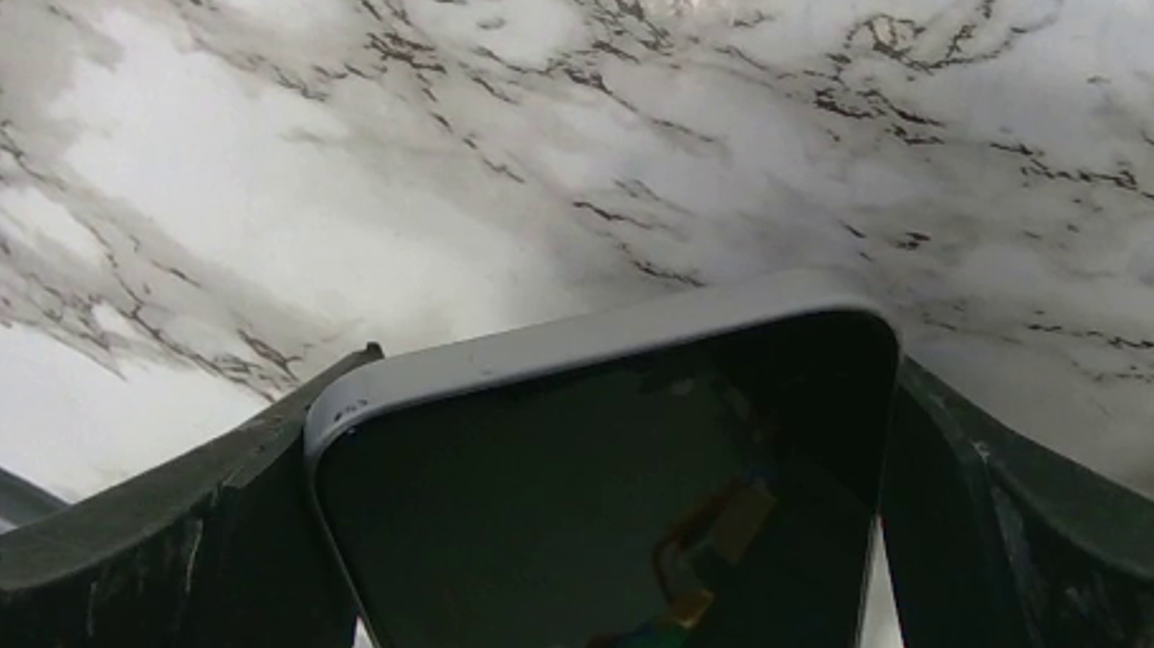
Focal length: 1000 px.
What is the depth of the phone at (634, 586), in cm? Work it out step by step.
Actual size ≈ 6.9 cm
Edges: (375, 645), (872, 534)
Size in pixels = √((872 − 375)² + (645 − 534)²) = 509 px
Depth = focal length × actual size / size in pixels = 1000 × 6.9 / 509 = 13.6 cm
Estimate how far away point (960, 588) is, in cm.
9.9
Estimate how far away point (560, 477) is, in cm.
12.2
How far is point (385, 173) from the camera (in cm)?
17.8
